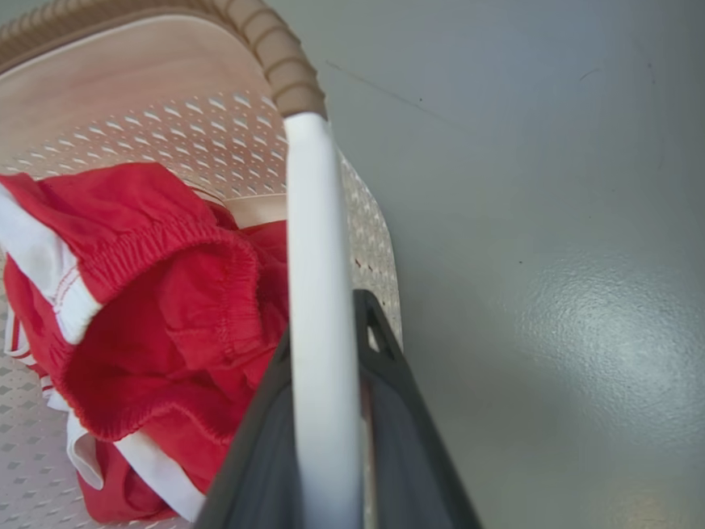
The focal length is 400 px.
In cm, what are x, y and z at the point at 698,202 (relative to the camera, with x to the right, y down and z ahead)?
(16.9, -3.0, 20.1)

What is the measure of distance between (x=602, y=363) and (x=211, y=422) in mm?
189

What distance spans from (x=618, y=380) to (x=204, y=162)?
233 mm

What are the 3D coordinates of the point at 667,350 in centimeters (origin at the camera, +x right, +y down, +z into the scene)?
(15.1, 4.1, 19.7)

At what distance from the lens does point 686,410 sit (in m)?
0.192

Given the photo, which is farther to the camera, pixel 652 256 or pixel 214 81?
pixel 652 256

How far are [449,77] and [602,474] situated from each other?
23.6cm

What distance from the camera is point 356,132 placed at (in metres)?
0.269

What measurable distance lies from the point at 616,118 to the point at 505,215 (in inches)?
2.96

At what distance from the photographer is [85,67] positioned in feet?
0.452

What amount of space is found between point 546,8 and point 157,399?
0.292 m

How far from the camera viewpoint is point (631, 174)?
0.213 m

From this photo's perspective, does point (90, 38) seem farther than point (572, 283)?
No

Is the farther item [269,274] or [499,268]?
[499,268]

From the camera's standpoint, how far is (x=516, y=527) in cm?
21.0

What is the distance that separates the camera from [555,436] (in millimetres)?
211

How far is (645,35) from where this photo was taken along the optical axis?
0.223 m

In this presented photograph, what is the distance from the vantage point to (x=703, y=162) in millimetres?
204

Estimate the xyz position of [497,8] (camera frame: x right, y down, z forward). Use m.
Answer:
(0.088, -0.156, 0.246)

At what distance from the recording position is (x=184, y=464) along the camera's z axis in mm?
161

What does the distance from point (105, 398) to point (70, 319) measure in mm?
42
